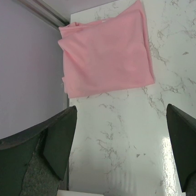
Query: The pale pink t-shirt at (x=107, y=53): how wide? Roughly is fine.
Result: roughly 209 millimeters
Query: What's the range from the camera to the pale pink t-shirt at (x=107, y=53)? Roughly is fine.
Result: roughly 404 millimeters
